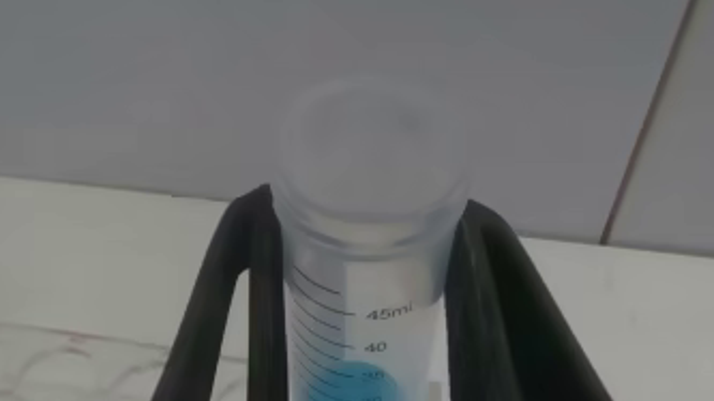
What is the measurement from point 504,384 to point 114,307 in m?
0.314

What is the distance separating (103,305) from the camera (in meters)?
0.360

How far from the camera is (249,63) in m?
0.383

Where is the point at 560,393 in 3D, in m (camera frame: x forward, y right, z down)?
(0.085, 0.024, 0.023)

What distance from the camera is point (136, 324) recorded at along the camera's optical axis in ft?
1.154

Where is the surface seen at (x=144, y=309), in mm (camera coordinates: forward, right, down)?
(361, -113, 58)

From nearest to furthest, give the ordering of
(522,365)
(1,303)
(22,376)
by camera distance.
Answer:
(522,365)
(22,376)
(1,303)

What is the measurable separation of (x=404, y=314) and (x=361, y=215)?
0.023 m

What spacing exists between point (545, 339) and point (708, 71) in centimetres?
31.6

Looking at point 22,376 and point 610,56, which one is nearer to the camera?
point 22,376

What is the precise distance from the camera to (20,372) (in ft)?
1.029

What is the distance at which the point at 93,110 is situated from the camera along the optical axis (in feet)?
1.351

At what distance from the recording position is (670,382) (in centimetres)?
34.4

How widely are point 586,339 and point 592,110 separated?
11.9 centimetres

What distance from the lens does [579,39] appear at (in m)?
0.356

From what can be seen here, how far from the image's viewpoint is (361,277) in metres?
0.112

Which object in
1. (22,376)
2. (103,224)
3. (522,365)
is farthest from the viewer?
(103,224)

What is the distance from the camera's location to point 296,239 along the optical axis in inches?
4.44

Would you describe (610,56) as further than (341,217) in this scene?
Yes

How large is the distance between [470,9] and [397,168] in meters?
0.261

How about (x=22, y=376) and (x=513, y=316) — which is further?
(x=22, y=376)

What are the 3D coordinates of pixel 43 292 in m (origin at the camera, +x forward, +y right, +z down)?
(0.364, -0.171, 0.050)

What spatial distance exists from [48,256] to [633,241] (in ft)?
1.129
